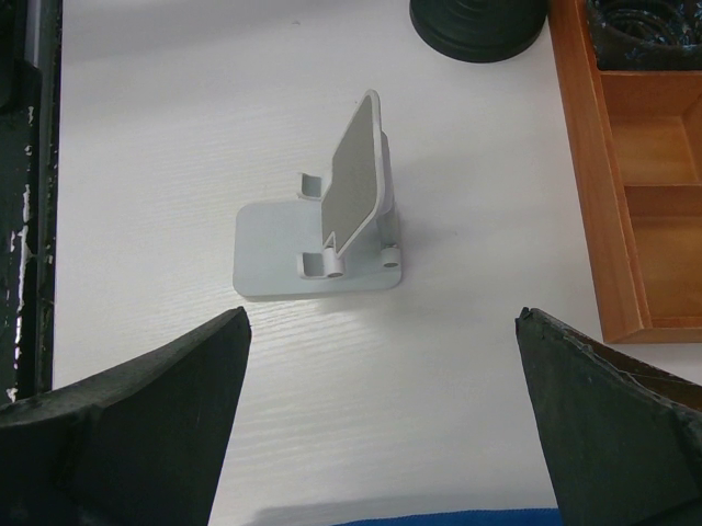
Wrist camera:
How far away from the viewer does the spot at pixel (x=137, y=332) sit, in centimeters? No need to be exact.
32 cm.
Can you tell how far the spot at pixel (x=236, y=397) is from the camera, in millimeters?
141 mm.
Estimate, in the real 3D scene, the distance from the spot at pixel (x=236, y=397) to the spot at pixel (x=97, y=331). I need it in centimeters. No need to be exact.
22 cm.
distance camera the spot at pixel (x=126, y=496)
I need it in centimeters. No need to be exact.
8 cm.
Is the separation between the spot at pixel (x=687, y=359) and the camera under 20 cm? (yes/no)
No.
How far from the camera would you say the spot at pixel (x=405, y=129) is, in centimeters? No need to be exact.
35 cm.
